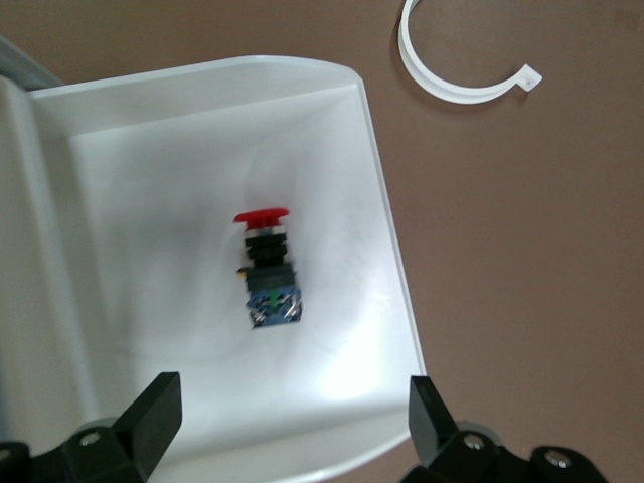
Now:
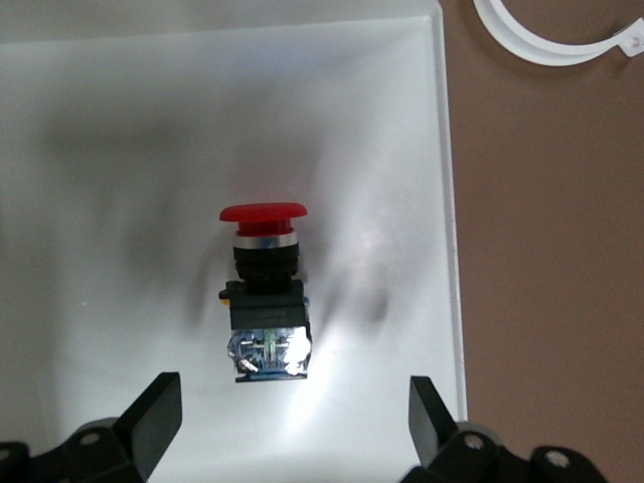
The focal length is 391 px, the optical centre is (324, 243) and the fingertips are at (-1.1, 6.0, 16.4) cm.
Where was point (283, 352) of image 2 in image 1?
[282, 306]
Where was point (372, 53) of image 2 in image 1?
[322, 111]
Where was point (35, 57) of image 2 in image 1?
[110, 138]
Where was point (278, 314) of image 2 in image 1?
[276, 278]
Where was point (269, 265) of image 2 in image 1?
[267, 246]
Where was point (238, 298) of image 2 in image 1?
[250, 270]
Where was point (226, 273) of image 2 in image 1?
[241, 263]
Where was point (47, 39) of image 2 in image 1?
[117, 127]
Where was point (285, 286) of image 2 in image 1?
[279, 260]
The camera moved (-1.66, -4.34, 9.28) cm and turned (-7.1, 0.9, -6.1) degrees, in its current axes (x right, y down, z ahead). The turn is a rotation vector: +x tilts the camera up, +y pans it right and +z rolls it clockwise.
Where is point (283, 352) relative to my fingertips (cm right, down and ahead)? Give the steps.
Same point in image 1: (282, 306)
Lens distortion: small
Corrected for the turn = (282, 306) rotated by (7.1, -0.9, 6.1) degrees = (272, 252)
Shift in y = 252 − 352 = -100 px
Pixels from centre = 252 − 243 = 9 px
Depth = (focal length × move down − pixels from centre × move ahead) ÷ shift = (391 × (-4.34) − 9 × 9.28) ÷ (-100) = (-1696.94 − 83.52) ÷ (-100) = -1780.46 ÷ (-100) = 17.8 cm
Right of the camera = (x − centre x) × depth ÷ focal length = (283 − 324) × 17.8 ÷ 391 = -1.9 cm
Down from the camera = (y − centre y) × depth ÷ focal length = (352 − 243) × 17.8 ÷ 391 = 5.0 cm
From the fingertips = (right, down, depth) − fingertips = (-1.9, 5.0, 17.8) − (-1.1, 6.0, 16.4) = (-0.8, -1.0, 1.4) cm
Between the fingers? no
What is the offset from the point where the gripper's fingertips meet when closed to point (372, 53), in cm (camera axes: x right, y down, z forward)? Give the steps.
Same point in image 1: (322, 111)
Lens distortion: small
Corrected for the turn = (322, 111) rotated by (7.1, -0.9, 6.1) degrees = (333, 55)
Shift in x = 333 − 372 = -39 px
Pixels from centre = 333 − 324 = 9 px
Depth = (focal length × move right − pixels from centre × move ahead) ÷ shift = (391 × (-1.66) − 9 × 9.28) ÷ (-39) = (-649.06 − 83.52) ÷ (-39) = -732.58 ÷ (-39) = 18.8 cm
Right of the camera = (x − centre x) × depth ÷ focal length = (372 − 324) × 18.8 ÷ 391 = 2.3 cm
Down from the camera = (y − centre y) × depth ÷ focal length = (53 − 243) × 18.8 ÷ 391 = -9.1 cm
From the fingertips = (right, down, depth) − fingertips = (2.3, -9.1, 18.8) − (-1.1, 6.0, 16.4) = (3.4, -15.1, 2.4) cm
Between the fingers? no
